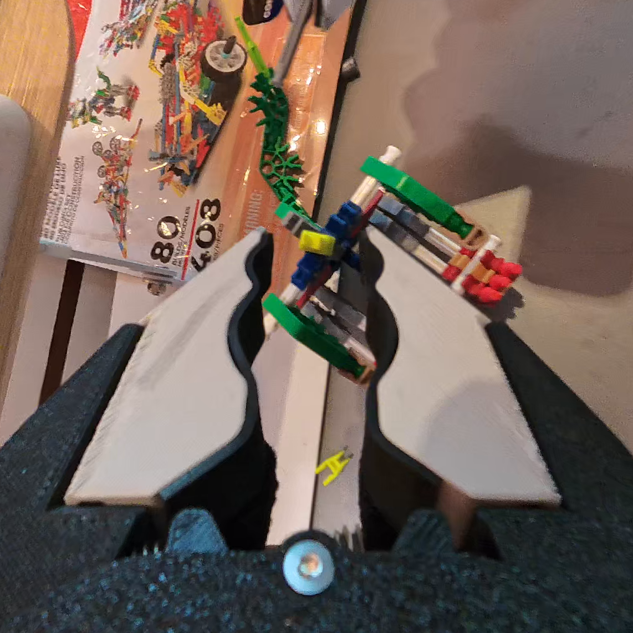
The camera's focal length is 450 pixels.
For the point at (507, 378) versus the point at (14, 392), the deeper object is the point at (14, 392).
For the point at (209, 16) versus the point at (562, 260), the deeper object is the point at (209, 16).
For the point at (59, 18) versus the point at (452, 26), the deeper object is the point at (452, 26).
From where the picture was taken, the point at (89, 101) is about 32.7 centimetres away.
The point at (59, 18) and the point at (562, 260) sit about 21.2 centimetres from each other.
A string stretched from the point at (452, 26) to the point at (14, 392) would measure 40.4 centimetres.
